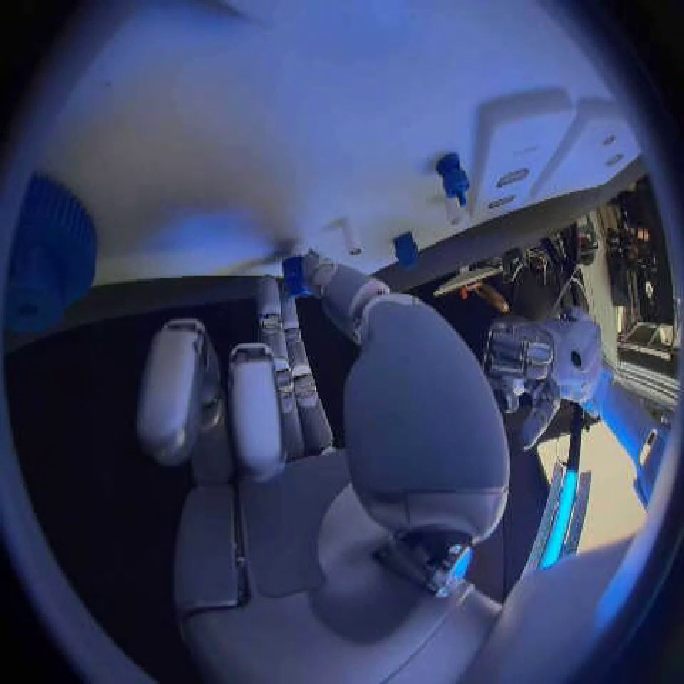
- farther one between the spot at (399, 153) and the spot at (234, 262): the spot at (234, 262)
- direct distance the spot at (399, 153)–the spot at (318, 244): 8 cm
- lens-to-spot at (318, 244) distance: 13 cm
